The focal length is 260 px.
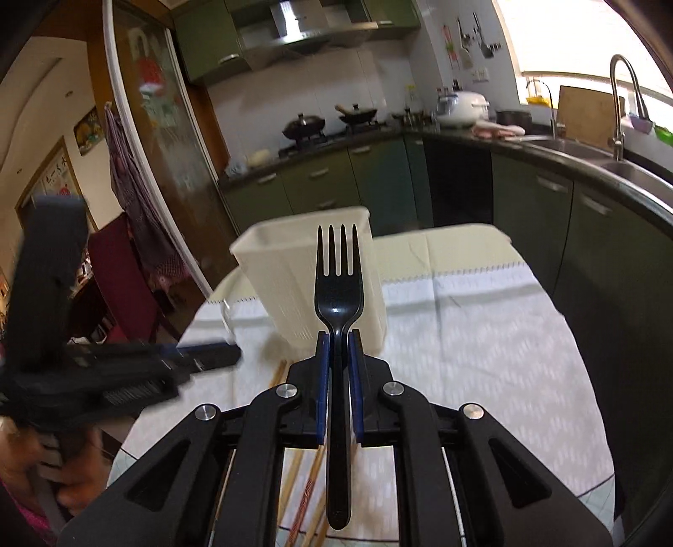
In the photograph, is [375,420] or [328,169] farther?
[328,169]

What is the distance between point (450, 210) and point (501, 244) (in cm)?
104.8

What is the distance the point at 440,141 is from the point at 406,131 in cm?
42.0

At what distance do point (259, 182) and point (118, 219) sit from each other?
927 millimetres

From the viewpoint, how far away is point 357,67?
1.633 meters

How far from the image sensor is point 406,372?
0.863 ft

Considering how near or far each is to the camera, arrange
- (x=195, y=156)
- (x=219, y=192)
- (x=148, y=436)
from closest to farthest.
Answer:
(x=148, y=436) → (x=195, y=156) → (x=219, y=192)

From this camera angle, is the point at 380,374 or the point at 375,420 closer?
the point at 375,420

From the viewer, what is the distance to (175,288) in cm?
128.5

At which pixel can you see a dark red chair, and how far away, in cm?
(122, 273), 89.0 cm

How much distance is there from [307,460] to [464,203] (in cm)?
127.3

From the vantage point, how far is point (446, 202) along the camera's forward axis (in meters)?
1.322

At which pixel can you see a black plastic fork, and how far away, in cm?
[338,286], 14.4 cm

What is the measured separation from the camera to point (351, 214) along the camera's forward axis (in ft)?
0.831

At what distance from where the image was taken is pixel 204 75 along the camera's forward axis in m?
1.207

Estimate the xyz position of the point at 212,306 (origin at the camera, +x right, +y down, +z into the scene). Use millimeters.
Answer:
(-249, 58, 488)

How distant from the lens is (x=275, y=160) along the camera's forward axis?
161.1 centimetres

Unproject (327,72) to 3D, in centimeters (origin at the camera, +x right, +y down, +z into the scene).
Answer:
(-6.0, -168.7, 163.2)

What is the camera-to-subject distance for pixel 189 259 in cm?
101.0
